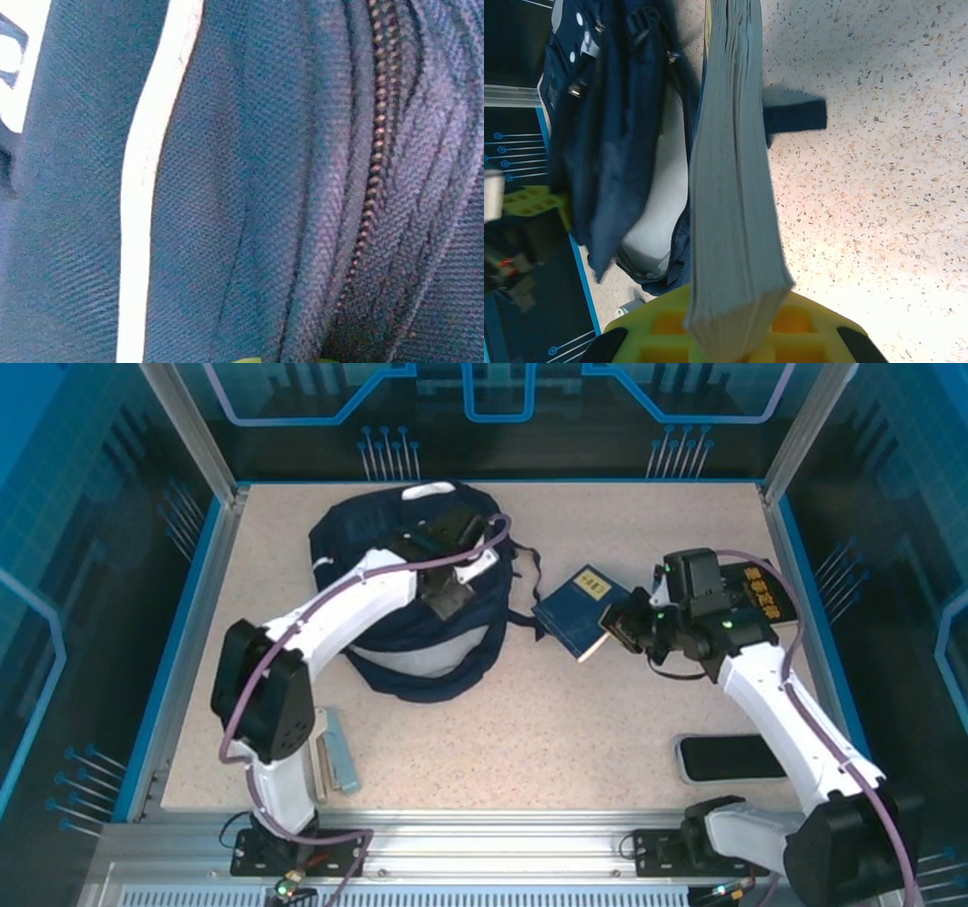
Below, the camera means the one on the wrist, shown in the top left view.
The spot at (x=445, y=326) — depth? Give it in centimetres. 8.7 centimetres
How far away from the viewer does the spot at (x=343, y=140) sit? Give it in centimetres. 7.5 centimetres
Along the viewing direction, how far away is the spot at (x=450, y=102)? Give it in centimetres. 7.9 centimetres
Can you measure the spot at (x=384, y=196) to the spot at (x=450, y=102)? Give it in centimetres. 1.9 centimetres
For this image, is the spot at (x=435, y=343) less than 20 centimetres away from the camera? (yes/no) Yes
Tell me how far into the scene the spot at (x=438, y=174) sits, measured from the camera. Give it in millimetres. 81 millimetres
